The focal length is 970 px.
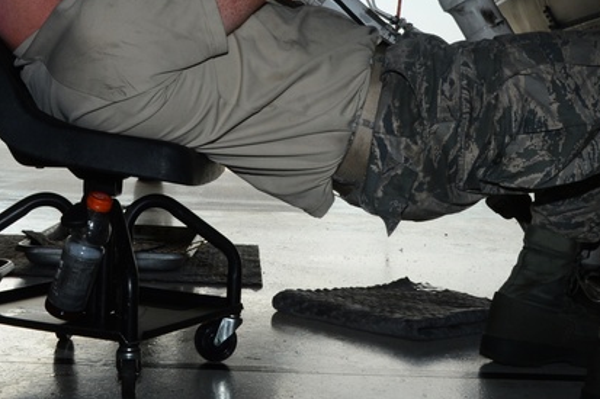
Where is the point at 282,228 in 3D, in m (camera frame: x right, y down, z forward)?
(-0.08, 0.12, 4.28)

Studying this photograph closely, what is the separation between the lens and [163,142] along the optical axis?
171 cm

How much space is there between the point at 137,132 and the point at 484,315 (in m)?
1.17

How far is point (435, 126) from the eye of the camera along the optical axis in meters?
1.84

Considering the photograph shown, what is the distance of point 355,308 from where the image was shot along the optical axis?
249 centimetres

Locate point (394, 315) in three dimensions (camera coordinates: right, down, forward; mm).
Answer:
(230, 283, 2425)

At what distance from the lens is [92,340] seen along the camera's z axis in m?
2.30

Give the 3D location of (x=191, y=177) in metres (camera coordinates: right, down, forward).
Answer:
(-0.19, -0.04, 1.71)

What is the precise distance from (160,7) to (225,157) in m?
0.33

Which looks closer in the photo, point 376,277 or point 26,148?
point 26,148

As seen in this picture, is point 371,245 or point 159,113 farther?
point 371,245

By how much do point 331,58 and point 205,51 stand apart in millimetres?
290

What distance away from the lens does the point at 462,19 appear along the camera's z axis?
9.15 feet

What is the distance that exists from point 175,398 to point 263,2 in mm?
758

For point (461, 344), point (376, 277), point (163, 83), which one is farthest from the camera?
point (376, 277)

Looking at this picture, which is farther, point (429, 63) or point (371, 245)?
point (371, 245)

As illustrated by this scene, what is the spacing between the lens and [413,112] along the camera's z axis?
6.08 ft

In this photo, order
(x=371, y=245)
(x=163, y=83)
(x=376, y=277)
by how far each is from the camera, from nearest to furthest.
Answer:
(x=163, y=83) < (x=376, y=277) < (x=371, y=245)

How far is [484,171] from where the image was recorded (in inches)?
73.1

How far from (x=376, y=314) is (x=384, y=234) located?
180 centimetres

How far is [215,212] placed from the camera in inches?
184

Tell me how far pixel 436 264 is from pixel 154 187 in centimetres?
239

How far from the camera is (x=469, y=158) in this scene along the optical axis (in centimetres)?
184
